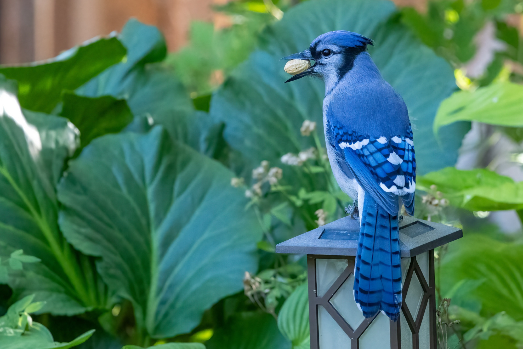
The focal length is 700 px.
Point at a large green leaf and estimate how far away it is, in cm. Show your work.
Pixel: (158, 226)
Edge pixels: (87, 146), (222, 295)
Size in the image = √((222 - 87)² + (295 - 146)²) = 201 px
True size ≈ 24.6 cm
Depth = focal length · true size / size in the image = 700 · 24.6 / 201 = 85.7 cm
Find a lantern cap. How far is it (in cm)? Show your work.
Pixel: (350, 233)
Edge pixels: (276, 246), (461, 233)
Size in the image = √((461 - 276)² + (246 - 233)²) = 185 px
True size ≈ 15.7 cm
Depth = focal length · true size / size in the image = 700 · 15.7 / 185 = 59.4 cm
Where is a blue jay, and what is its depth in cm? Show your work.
Pixel: (367, 160)
Edge pixels: (342, 30), (394, 319)
Size in the image = √((394 - 342)² + (319 - 30)²) = 294 px
True size ≈ 24.8 cm
Depth = focal length · true size / size in the image = 700 · 24.8 / 294 = 59.0 cm
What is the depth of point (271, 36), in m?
0.998
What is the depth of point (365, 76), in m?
0.619
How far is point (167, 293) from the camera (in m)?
0.851
